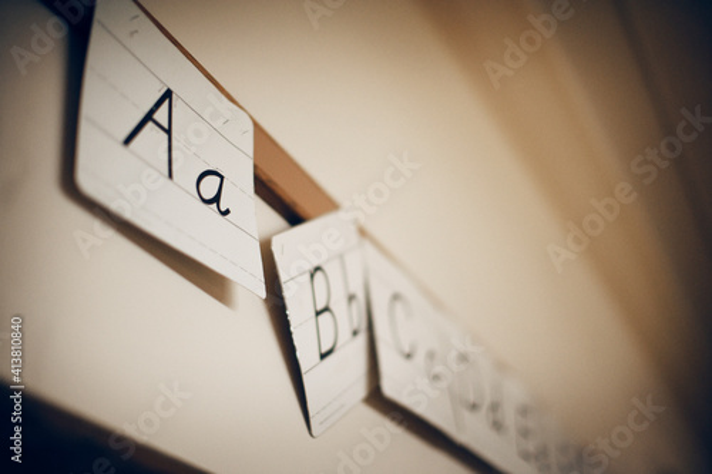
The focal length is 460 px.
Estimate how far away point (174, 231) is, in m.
0.34
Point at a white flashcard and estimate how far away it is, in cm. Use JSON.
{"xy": [326, 313], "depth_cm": 47.5}
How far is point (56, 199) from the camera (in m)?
0.31
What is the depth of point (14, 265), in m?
0.29
